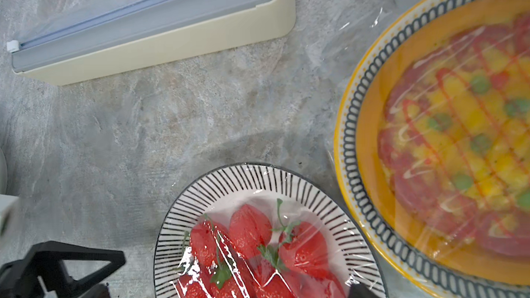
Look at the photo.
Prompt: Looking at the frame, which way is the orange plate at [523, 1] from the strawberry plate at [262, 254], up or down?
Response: up

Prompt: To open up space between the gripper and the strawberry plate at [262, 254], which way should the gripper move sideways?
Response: left

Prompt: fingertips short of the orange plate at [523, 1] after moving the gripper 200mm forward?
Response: no

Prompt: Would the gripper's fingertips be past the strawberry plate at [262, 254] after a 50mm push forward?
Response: no

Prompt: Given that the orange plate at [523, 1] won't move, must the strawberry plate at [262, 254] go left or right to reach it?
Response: right

